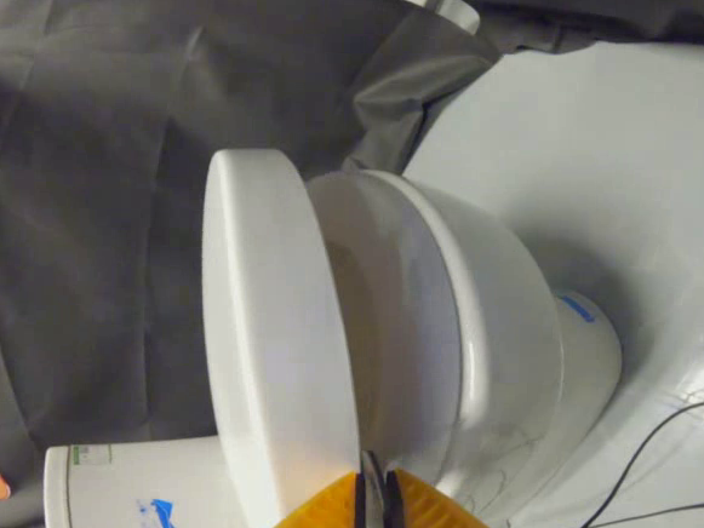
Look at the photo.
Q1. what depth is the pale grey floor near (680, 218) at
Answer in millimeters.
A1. ~395 millimeters.

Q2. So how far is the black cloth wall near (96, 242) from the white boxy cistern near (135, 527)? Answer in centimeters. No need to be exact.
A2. ~70 centimeters.

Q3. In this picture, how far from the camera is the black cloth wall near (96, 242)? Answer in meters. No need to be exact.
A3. ~0.77 meters.

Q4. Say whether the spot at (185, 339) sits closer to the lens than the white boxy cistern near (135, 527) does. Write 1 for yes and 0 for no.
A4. 0

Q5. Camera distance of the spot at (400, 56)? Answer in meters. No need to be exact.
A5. ~0.83 meters.

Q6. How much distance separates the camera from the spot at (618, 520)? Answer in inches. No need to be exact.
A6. ~13 inches.

